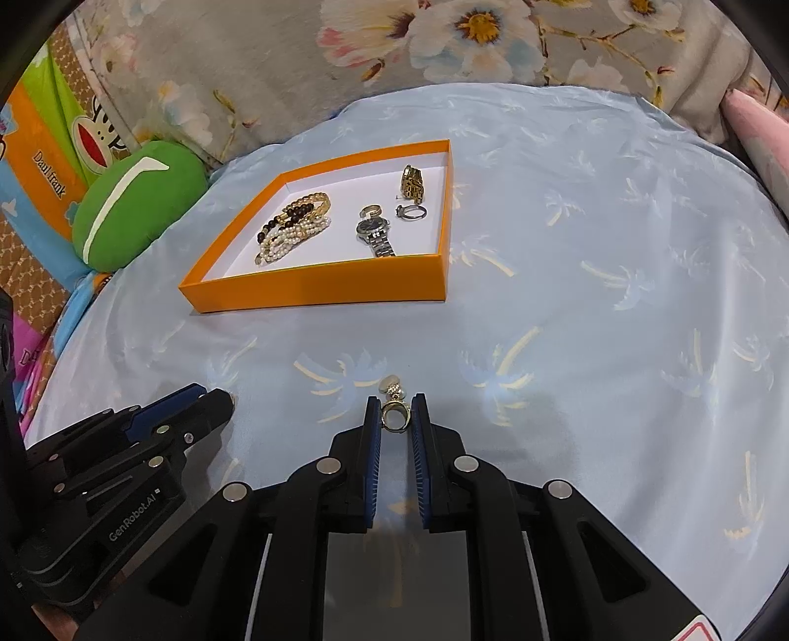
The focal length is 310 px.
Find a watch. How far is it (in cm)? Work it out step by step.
Position in the image: (374, 228)
Opposite edges: (357, 235), (388, 229)
Size in pixels = √((388 - 357)² + (235 - 229)²) = 32 px
True size ≈ 2.4 cm
Distance = focal length × true size / size in pixels = 310 × 2.4 / 32 = 23.2 cm
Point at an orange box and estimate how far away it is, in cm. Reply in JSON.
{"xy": [226, 279], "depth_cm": 18.3}
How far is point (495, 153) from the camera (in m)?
0.285
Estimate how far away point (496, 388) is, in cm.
12.8
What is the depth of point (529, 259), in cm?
17.5
